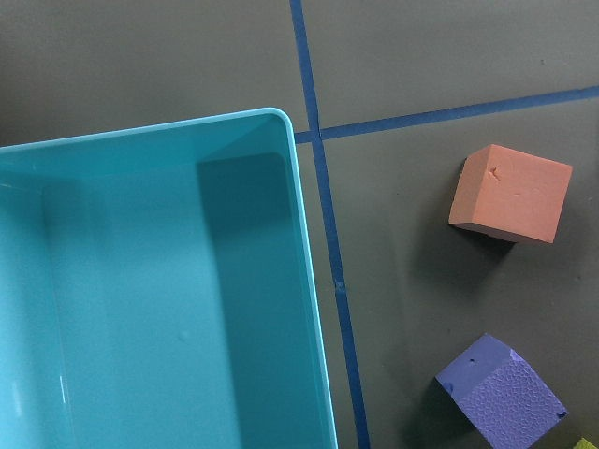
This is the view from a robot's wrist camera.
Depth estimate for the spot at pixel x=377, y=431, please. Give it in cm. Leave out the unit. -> 38.1
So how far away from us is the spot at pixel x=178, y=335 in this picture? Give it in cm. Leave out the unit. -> 38.3
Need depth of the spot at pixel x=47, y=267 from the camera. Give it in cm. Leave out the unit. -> 38.2
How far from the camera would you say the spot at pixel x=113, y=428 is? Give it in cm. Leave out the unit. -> 38.3
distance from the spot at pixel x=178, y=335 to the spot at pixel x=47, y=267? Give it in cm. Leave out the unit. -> 13.0
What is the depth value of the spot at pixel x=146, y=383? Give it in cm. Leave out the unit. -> 38.3
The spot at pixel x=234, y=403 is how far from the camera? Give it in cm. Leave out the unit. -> 38.2
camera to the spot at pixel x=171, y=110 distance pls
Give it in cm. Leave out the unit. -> 38.5
